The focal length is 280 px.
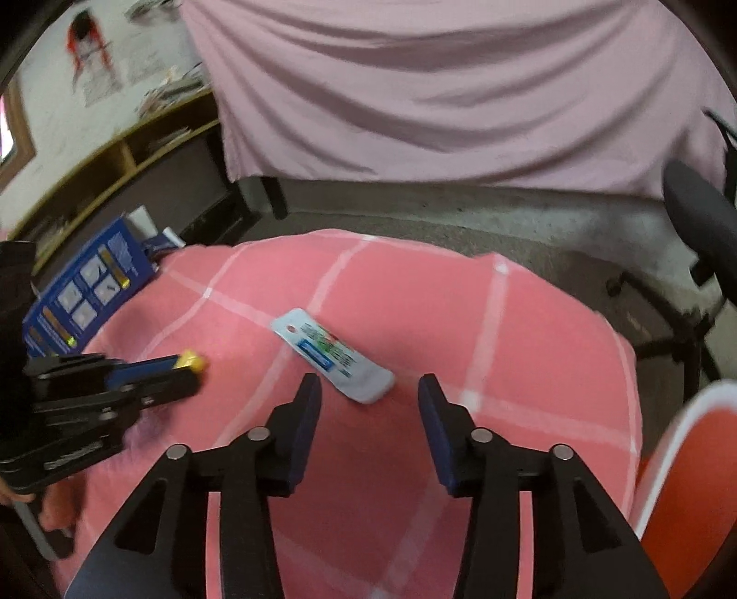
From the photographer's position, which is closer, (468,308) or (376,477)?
(376,477)

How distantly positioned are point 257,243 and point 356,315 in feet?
0.434

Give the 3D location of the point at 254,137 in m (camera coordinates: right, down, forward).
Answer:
(-0.397, -0.608, 0.823)

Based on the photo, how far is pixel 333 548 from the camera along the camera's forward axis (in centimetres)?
8.2

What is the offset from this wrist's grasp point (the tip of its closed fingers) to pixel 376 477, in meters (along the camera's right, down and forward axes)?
(0.003, 0.035, -0.025)

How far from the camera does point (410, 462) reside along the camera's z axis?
106 mm

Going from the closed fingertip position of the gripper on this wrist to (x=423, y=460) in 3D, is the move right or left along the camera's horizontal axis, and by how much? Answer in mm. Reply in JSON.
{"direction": "right", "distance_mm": 23}

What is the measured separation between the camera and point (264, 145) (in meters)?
0.853

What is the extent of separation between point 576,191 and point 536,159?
0.208 meters

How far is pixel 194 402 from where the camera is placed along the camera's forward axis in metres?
0.139

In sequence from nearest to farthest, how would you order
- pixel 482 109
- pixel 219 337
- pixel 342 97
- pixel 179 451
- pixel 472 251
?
pixel 179 451
pixel 219 337
pixel 482 109
pixel 342 97
pixel 472 251

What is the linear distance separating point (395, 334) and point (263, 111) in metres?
0.991

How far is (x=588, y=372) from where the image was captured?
0.378 feet

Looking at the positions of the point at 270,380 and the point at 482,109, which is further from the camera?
the point at 482,109

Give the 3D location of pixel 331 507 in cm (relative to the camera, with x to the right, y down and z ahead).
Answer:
(-1.4, 8.3, 9.6)

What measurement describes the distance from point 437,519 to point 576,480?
0.194ft

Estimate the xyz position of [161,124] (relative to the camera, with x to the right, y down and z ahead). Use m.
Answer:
(-0.702, -0.631, 0.626)

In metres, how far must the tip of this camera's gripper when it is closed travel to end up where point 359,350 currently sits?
0.025

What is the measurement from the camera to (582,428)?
0.318 ft

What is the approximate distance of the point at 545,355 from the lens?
0.414 feet

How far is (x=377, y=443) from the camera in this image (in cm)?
11.5

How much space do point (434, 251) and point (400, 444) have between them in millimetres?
131

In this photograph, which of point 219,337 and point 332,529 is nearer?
point 332,529

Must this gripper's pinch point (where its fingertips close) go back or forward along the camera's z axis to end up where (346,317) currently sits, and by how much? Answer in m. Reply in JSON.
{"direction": "forward", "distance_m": 0.037}

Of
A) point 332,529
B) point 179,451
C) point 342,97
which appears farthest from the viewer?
point 342,97

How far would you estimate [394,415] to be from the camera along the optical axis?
0.123 metres

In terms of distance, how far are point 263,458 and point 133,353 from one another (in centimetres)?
18.6
